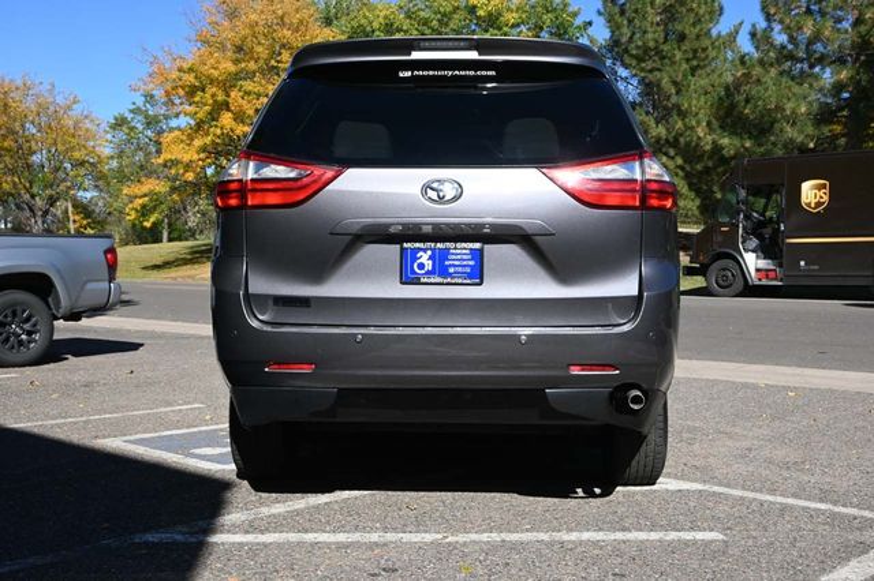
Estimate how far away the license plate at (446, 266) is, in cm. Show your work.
Edge pixels: (399, 263), (483, 263)
Real size ≈ 30.8 cm
Size in pixels = 483 − 399 = 84 px
Focal length ≈ 990 px
Distance = focal length × real size ÷ size in pixels = 990 × 30.8 ÷ 84 = 363.0 cm
